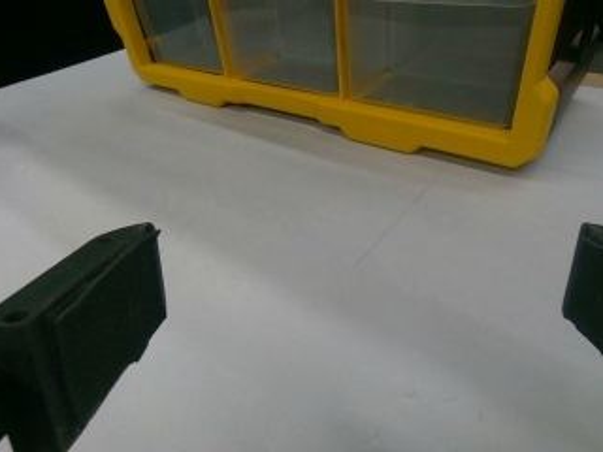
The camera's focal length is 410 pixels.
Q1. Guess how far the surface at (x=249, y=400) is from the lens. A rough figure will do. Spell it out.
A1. fifteen centimetres

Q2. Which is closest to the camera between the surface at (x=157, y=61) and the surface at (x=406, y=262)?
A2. the surface at (x=406, y=262)

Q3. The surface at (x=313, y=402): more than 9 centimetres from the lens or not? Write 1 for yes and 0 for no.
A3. 1

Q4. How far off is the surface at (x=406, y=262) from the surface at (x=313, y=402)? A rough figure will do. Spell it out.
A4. eight centimetres

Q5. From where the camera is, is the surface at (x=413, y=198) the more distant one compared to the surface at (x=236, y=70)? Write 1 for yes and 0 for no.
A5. 0

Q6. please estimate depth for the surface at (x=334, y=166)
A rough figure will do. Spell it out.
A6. twenty-seven centimetres

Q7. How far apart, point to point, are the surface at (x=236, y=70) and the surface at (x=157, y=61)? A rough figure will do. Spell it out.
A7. twelve centimetres

